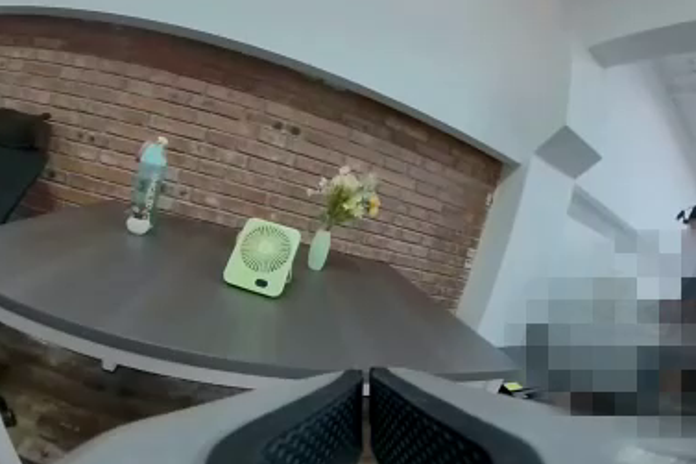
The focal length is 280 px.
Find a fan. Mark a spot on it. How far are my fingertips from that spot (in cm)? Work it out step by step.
Where the fingertips would meet: at (390, 360), depth ≈ 11.0 cm
Fan: at (261, 261), depth ≈ 58.7 cm
Forward = object depth - fingertip depth = 58.7 - 11.0 = 47.7 cm
Right of the fingertips ≈ -24.9 cm
Down from the fingertips ≈ 1.0 cm
Straight-line distance = √(forward² + right² + down²) = √(47.7² + (-24.9)² + 1.0²) = 53.8 cm
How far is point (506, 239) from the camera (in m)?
1.32
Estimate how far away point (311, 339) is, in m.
0.46
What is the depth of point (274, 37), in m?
0.85
